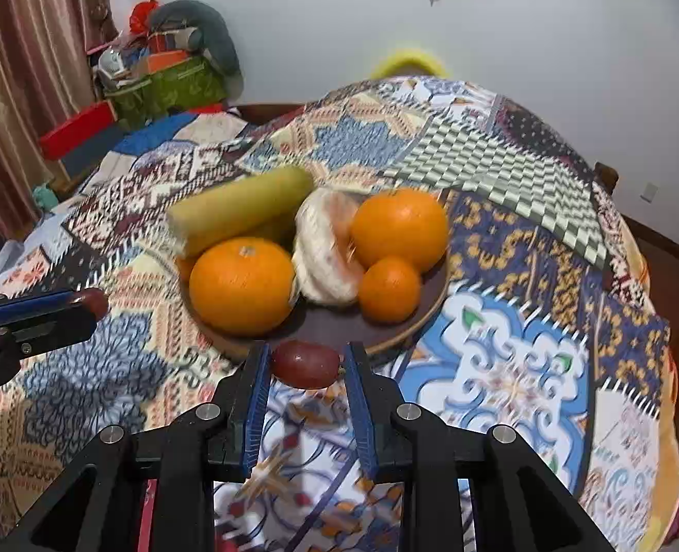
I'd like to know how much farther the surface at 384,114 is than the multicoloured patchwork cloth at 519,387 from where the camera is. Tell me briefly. Depth difference is 0.270 meters.
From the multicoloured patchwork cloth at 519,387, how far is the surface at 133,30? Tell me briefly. Estimated: 2.218 meters.
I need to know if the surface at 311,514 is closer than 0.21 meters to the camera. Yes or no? yes
